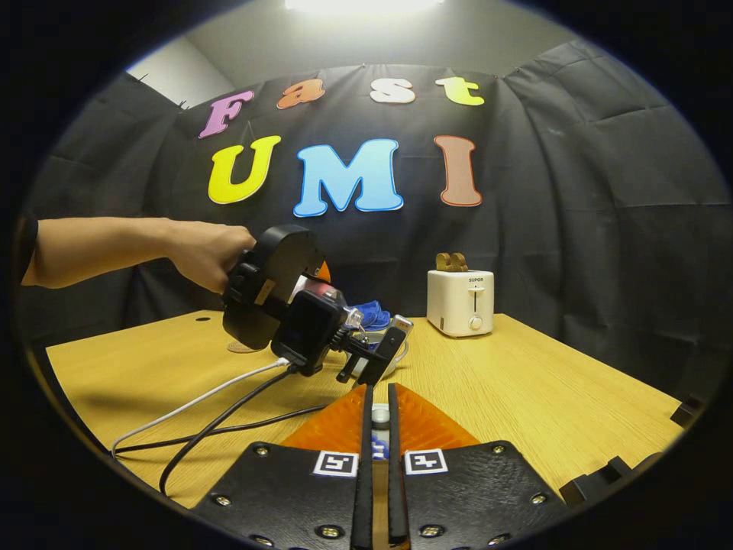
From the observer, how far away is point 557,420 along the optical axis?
0.156 metres

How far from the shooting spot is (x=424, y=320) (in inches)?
27.94

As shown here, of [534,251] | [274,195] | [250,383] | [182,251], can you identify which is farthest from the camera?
[274,195]

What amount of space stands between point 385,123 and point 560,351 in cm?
96.0

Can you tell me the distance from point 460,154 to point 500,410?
85.6 cm

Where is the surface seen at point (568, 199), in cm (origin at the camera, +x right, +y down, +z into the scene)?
(63.8, -28.1, 54.3)

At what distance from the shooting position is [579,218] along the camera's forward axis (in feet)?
1.673

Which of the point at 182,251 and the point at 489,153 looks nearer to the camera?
the point at 182,251

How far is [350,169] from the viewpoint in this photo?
750mm

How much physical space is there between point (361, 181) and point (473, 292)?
528 millimetres

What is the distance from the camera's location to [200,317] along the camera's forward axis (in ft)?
2.466

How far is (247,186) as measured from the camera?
75.8 cm

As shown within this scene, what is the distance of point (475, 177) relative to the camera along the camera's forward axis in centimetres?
72.2

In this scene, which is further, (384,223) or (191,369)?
(384,223)

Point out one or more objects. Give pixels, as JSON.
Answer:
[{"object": "lid", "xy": [381, 415]}]

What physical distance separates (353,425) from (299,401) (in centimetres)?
21.7

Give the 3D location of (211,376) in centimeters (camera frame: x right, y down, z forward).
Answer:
(-26.2, 18.9, 31.2)

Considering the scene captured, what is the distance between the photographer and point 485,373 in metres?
0.317
